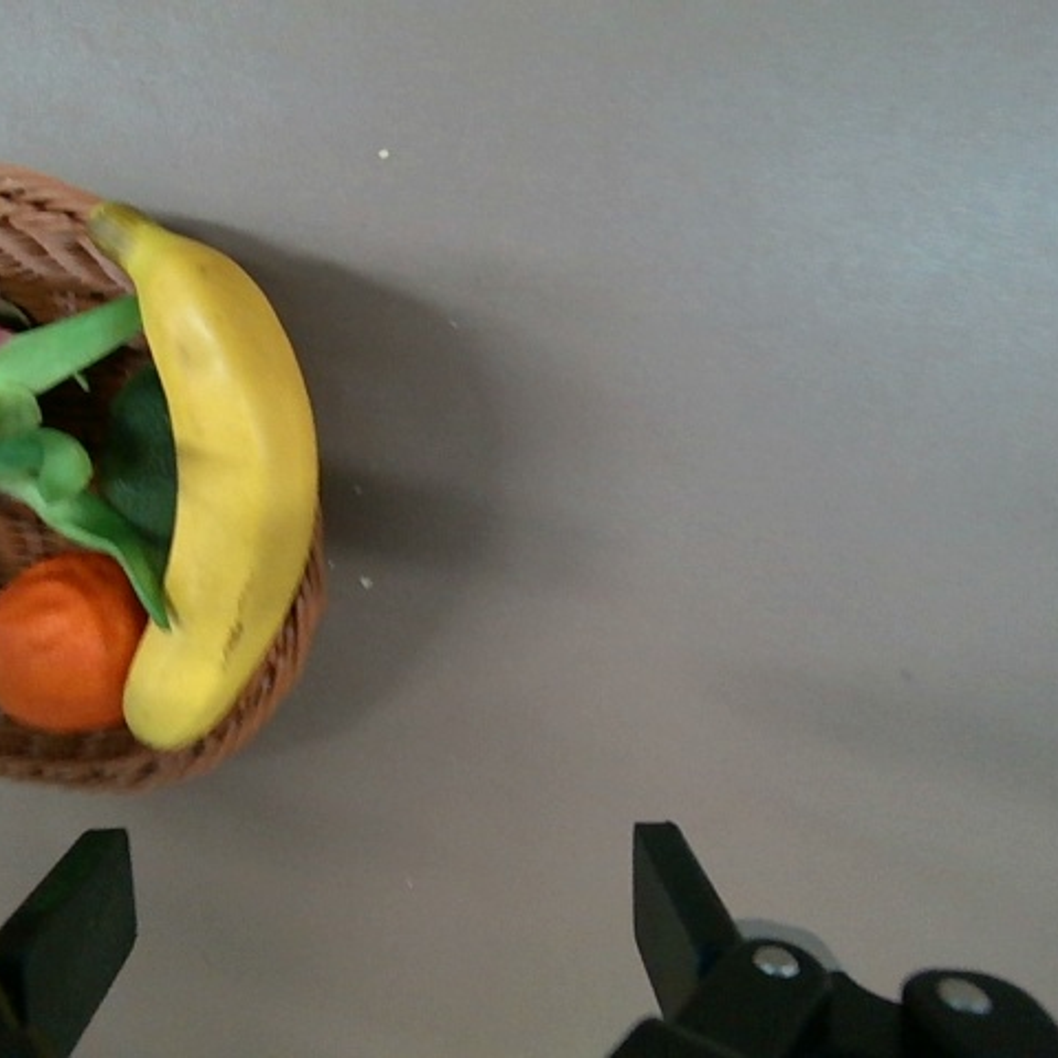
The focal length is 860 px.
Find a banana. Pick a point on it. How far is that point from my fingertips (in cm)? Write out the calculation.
Where the fingertips would meet: pixel (383, 843), depth ~ 16.4 cm
Banana: pixel (230, 375), depth ~ 24.4 cm
Forward = object depth - fingertip depth = 24.4 - 16.4 = 8.0 cm
Right of the fingertips ~ -4.9 cm
Down from the fingertips ~ -10.5 cm
Total distance = sqrt(forward**2 + right**2 + down**2) = sqrt(8.0**2 + (-4.9)**2 + (-10.5)**2) = 14.1 cm
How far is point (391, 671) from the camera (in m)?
0.382
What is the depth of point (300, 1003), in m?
0.454
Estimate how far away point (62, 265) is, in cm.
32.5
